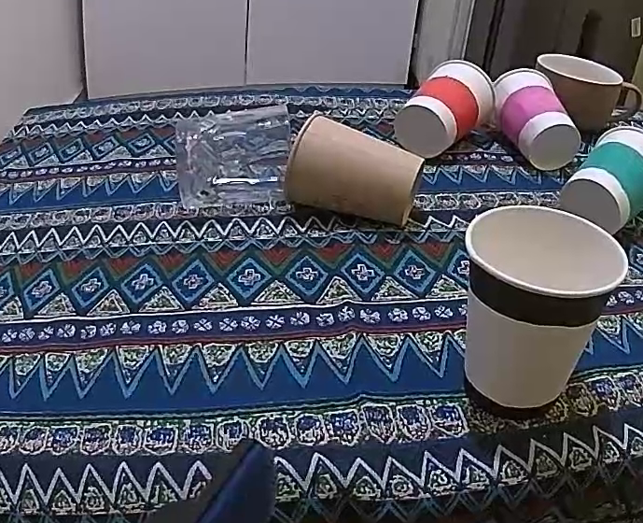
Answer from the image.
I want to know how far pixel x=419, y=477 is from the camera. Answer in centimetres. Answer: 24.7 centimetres.
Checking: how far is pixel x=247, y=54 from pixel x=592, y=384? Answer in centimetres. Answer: 153.6 centimetres.
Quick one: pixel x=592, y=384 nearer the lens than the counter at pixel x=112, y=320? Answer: Yes.
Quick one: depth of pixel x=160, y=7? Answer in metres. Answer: 1.494 metres.
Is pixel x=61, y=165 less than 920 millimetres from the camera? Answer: Yes.
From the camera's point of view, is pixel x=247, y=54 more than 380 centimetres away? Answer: No.
